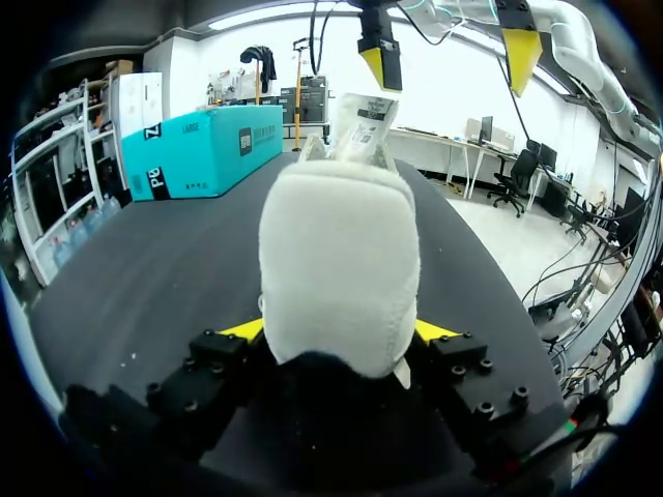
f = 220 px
Input: For this image, is the camera closer to the spot at [164, 181] or not, when compared with the spot at [503, 337]?
Output: no
Input: Which is at less depth: the spot at [206, 273] or the spot at [342, 82]?
Output: spot at [206, 273]
Input: How far away does the spot at [301, 88] sit from the point where this was shot (m)? Roughly is fine.
Output: 2.2
Input: What's the depth of the spot at [297, 120] in this frame (m)? Roughly is fine.
Output: 2.1
Input: I'd like the distance from the camera to the spot at [448, 107]. Measure in m. Roughly is fine.
Output: 2.4
Input: how far apart the spot at [206, 273] and the spot at [297, 120]
Measure in m. Roughly is fine.
Output: 2.4
Input: Distance, the spot at [342, 82] to the spot at [164, 181] (m)? Roughly is fine.
Output: 2.9
Input: Judging from the image, how far is the spot at [503, 337] from the spot at [448, 107] (m)? Roughly is fine.
Output: 3.4
